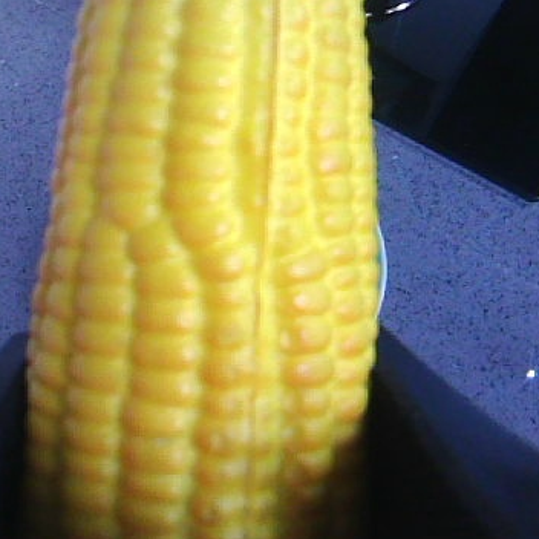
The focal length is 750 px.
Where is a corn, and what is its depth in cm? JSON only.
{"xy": [204, 325], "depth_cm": 8.4}
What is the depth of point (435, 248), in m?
0.506
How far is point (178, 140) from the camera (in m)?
0.086
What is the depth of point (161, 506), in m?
0.085
